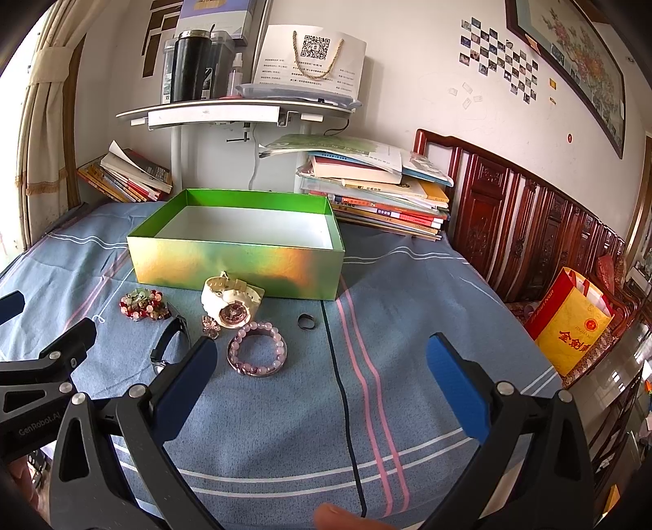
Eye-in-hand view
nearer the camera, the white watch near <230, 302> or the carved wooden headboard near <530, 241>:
the white watch
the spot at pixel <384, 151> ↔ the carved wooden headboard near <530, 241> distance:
875 mm
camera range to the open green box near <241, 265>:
271 mm
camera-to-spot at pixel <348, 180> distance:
441 mm
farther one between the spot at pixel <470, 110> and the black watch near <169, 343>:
the spot at pixel <470, 110>
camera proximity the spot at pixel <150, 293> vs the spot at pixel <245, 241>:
the spot at pixel <150, 293>
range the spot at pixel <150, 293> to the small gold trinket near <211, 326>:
100 mm
